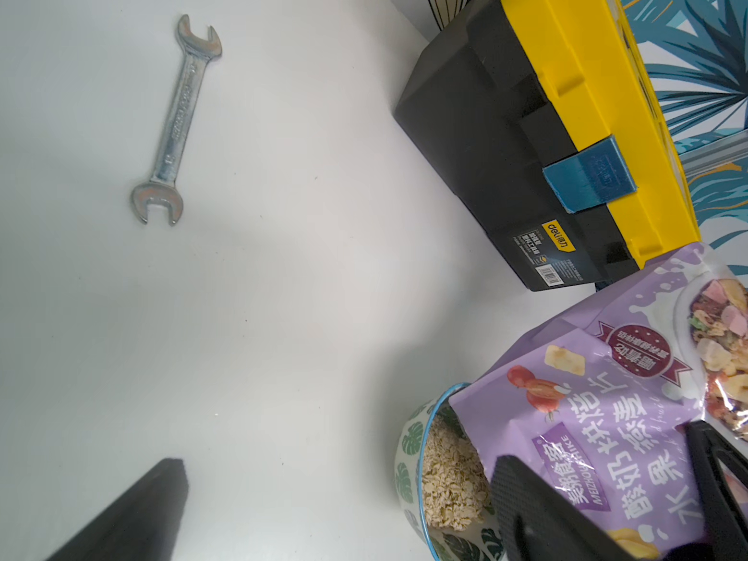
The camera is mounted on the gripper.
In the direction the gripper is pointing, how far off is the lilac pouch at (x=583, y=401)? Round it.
4 in
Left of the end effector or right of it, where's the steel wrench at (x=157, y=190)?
Left
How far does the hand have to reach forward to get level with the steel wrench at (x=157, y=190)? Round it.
5 in
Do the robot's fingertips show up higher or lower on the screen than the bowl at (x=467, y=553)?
Higher
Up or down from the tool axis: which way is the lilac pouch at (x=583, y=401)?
Down
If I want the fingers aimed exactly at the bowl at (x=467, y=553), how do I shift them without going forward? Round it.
Right by 4 in; down by 7 in
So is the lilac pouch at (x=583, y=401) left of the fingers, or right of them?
Right
